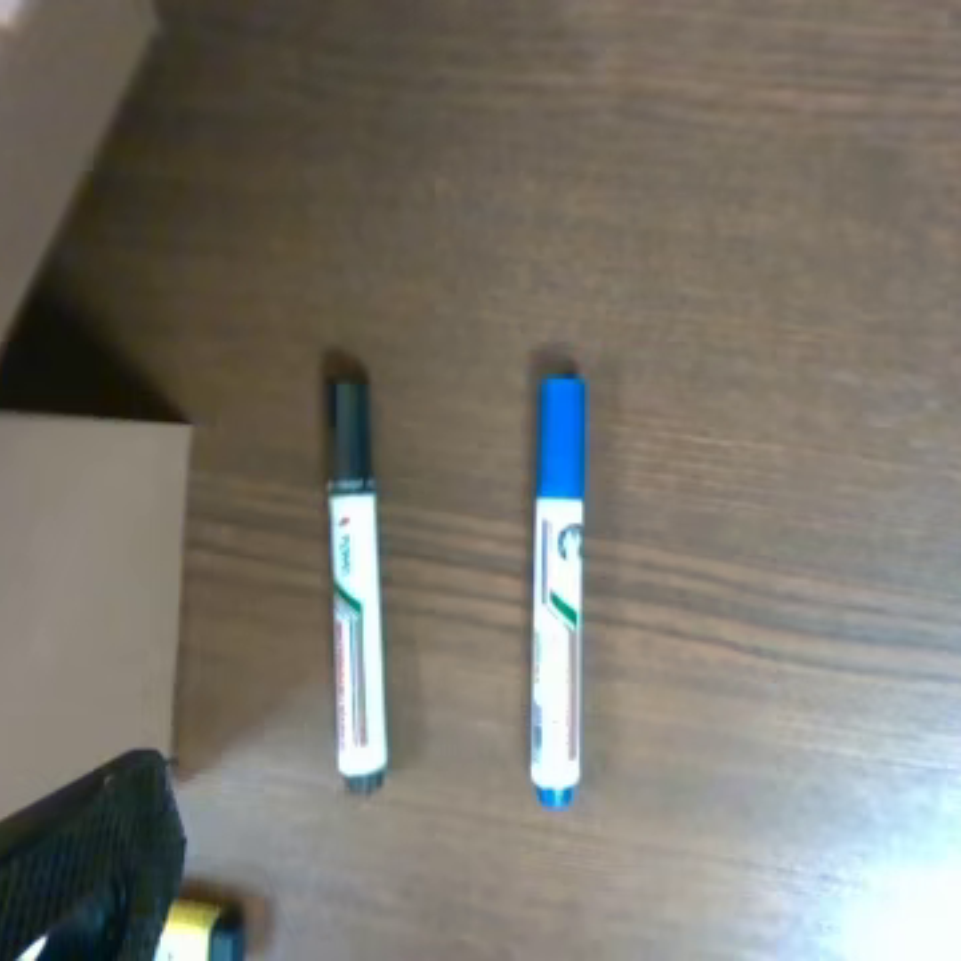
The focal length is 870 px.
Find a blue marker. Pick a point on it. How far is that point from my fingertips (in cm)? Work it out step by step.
Where the fingertips would meet: pixel (596, 795), depth: about 9.5 cm
Blue marker: pixel (556, 703), depth: about 27.8 cm
Forward = object depth - fingertip depth = 27.8 - 9.5 = 18.3 cm
Right of the fingertips: about -1.3 cm
Down from the fingertips: about 3.8 cm
Straight-line distance = sqrt(forward^2 + right^2 + down^2) = sqrt(18.3^2 + (-1.3)^2 + 3.8^2) = 18.7 cm
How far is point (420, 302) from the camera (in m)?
0.293
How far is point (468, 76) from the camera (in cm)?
28.7
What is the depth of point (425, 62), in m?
0.288
